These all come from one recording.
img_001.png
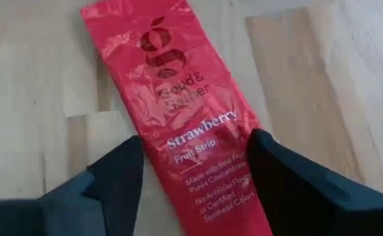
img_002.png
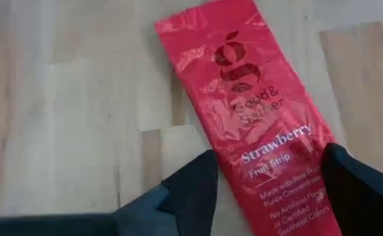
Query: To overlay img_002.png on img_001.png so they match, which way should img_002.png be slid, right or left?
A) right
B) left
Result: B
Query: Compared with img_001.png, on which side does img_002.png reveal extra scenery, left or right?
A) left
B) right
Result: A
